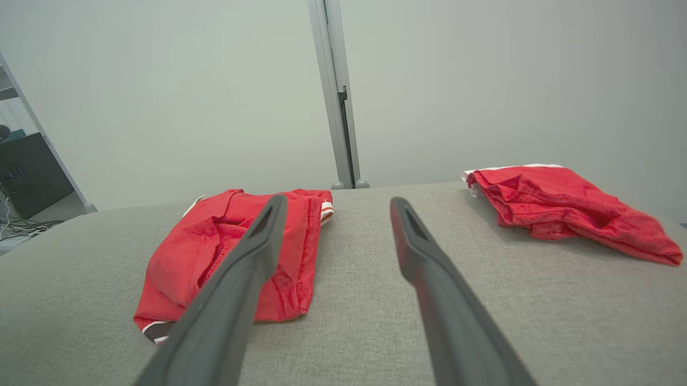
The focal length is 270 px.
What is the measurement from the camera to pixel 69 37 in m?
0.66

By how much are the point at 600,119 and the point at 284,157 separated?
778mm

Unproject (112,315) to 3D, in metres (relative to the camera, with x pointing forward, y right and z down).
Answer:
(0.257, -0.234, 0.129)

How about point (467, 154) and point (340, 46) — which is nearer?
point (340, 46)

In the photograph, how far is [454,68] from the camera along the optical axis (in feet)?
1.89

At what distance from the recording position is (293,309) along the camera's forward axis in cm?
21.9

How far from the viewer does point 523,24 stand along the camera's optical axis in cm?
51.6

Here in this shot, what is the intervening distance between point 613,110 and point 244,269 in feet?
2.73

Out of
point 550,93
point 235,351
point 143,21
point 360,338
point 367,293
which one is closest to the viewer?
point 235,351

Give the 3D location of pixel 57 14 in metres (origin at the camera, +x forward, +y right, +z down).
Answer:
(0.638, -0.749, -0.464)

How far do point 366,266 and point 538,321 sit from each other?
0.481 ft

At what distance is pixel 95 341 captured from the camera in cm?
23.2

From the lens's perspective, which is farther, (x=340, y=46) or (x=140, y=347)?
(x=340, y=46)

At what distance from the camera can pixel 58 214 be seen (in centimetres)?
151.2

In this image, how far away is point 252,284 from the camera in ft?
0.24

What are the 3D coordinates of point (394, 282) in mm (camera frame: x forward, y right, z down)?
(244, 51, 87)

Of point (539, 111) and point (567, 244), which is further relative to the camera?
point (539, 111)

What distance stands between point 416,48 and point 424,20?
5.4cm

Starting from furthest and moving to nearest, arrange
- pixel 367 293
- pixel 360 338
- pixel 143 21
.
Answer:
1. pixel 143 21
2. pixel 367 293
3. pixel 360 338

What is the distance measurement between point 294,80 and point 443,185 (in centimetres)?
43.7

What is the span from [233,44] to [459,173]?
0.65m

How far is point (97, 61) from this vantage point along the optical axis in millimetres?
684

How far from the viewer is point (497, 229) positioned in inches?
11.47
